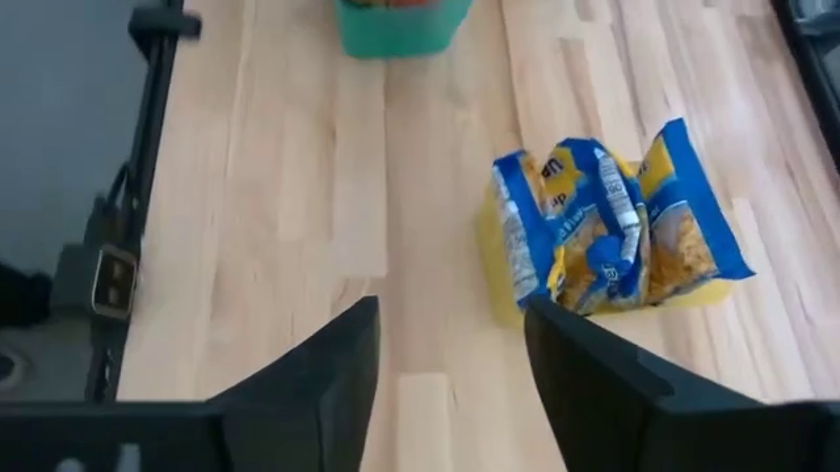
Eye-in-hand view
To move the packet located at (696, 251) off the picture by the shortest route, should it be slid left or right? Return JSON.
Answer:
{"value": "right"}
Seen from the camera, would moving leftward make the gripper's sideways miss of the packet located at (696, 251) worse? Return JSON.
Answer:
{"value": "yes"}
